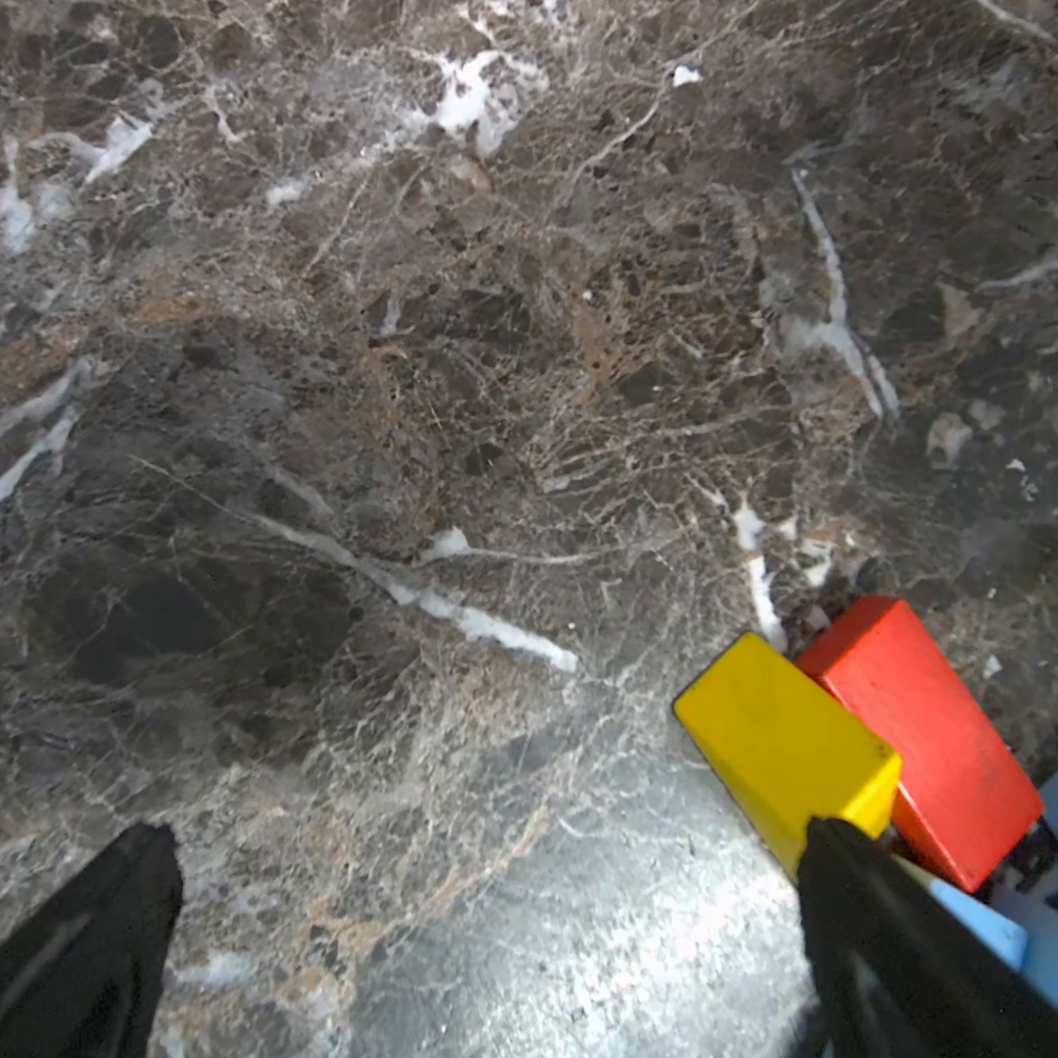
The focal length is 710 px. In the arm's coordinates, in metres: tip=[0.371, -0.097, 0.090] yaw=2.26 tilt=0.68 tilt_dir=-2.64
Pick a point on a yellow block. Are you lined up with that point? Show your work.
Yellow block: at (780, 745)
Where the gripper would land if lowered straight down: (431, 741)
Offset right in the image ≈ 0.078 m
Offset up in the image ≈ -0.001 m
Image right, in the arm's axes = (cos(yaw), sin(yaw)) = (cos(2.26), sin(2.26)) = (-0.636, 0.772)
Image up, in the arm's axes = (-sin(yaw), cos(yaw)) = (-0.772, -0.636)
Move = offset right × image right + offset up × image up = 0.078 × (-0.636, 0.772) + (-0.001) × (-0.772, -0.636) = (-0.049, 0.061) m
New position = tip + move = (0.371, -0.097) + (-0.049, 0.061) = (0.322, -0.036) m
Distance to move = √((-0.049)² + 0.061²) = 0.078 m
Lined up (within 0.02 m)? 0.078 ≥ 0.02, so no
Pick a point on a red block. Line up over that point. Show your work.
Red block: at (917, 733)
Where the gripper would land if lowered straight down: (431, 741)
Offset right in the image ≈ 0.116 m
Offset up in the image ≈ 0.001 m
Image right, in the arm's axes = (cos(yaw), sin(yaw)) = (cos(2.26), sin(2.26)) = (-0.636, 0.772)
Image up, in the arm's axes = (-sin(yaw), cos(yaw)) = (-0.772, -0.636)
Move = offset right × image right + offset up × image up = 0.116 × (-0.636, 0.772) + 0.001 × (-0.772, -0.636) = (-0.075, 0.089) m
New position = tip + move = (0.371, -0.097) + (-0.075, 0.089) = (0.296, -0.008) m
Distance to move = √((-0.075)² + 0.089²) = 0.116 m
Already lined up (within 0.02 m)? 0.116 ≥ 0.02, so no
